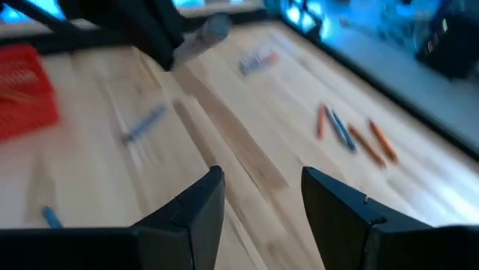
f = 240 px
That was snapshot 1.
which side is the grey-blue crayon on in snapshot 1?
left
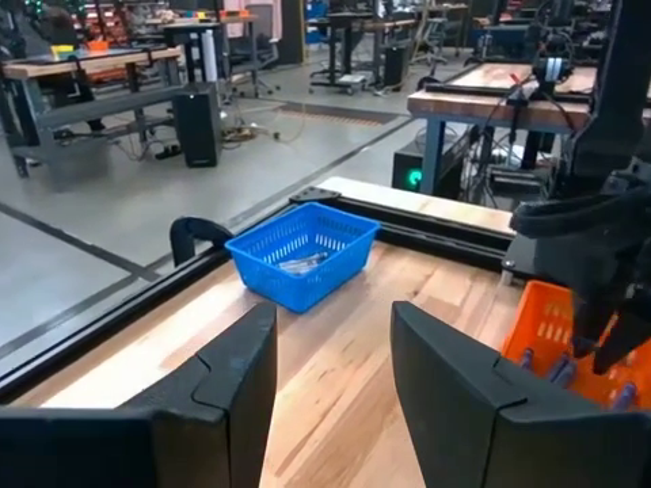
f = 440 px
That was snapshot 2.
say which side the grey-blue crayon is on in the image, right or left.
right
